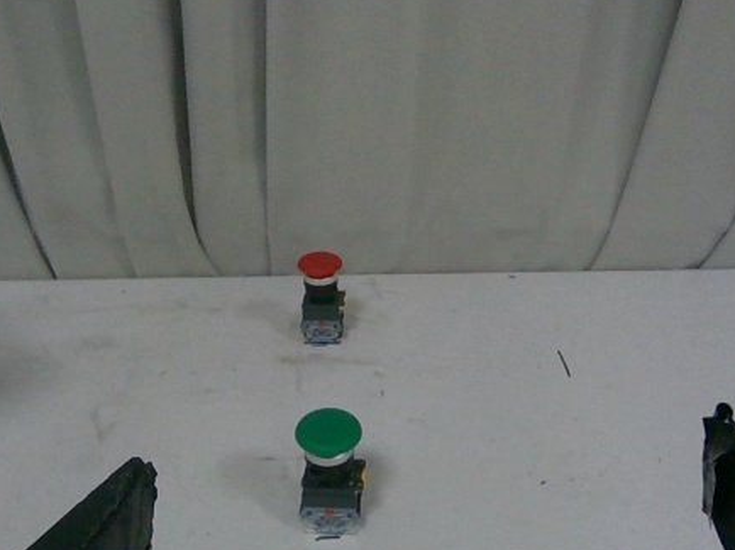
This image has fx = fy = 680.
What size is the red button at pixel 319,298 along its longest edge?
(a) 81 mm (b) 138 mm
a
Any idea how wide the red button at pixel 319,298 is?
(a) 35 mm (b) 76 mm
a
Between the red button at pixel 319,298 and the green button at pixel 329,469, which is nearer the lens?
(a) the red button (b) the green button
b
